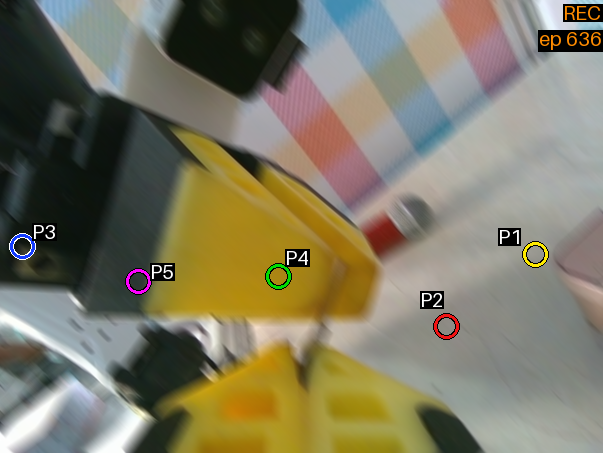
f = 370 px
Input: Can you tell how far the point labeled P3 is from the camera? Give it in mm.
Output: 112 millimetres
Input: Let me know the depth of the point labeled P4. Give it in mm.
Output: 79 millimetres
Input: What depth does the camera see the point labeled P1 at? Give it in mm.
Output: 346 millimetres
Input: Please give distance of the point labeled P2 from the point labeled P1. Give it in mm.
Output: 107 millimetres
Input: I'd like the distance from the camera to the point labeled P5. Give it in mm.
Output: 83 millimetres
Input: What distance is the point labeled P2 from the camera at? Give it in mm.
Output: 352 millimetres
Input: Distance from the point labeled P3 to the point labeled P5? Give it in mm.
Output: 56 millimetres
